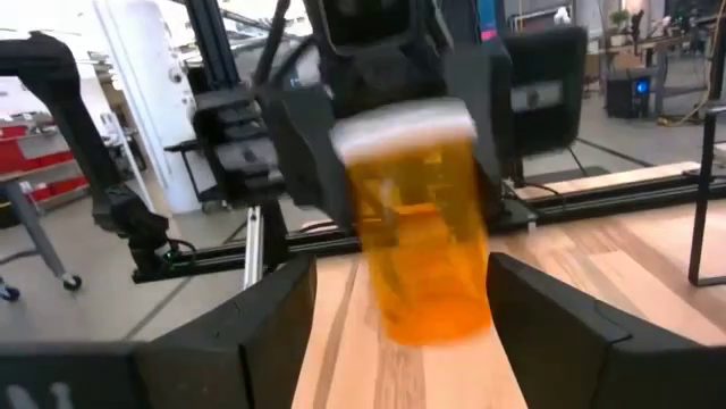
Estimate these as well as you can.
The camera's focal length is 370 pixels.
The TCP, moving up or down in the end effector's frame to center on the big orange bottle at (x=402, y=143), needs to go 0.03 metres up.
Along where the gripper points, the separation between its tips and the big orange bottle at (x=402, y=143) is 0.02 metres.
